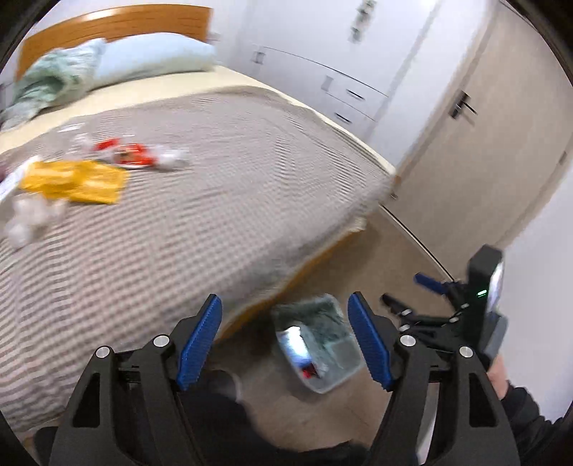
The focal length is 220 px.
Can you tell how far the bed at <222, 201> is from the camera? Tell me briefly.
From where the picture was taken, the bed at <222, 201> is about 38.4 centimeters away.

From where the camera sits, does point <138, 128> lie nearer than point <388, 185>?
Yep.

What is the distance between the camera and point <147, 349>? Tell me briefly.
Point <147, 349> is at a depth of 6.5 centimeters.

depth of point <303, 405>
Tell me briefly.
From the viewpoint of this photo, point <303, 405> is 58.0 centimeters away.

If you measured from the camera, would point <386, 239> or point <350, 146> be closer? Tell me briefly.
Point <386, 239> and point <350, 146> differ in depth, and the closer of them is point <350, 146>.

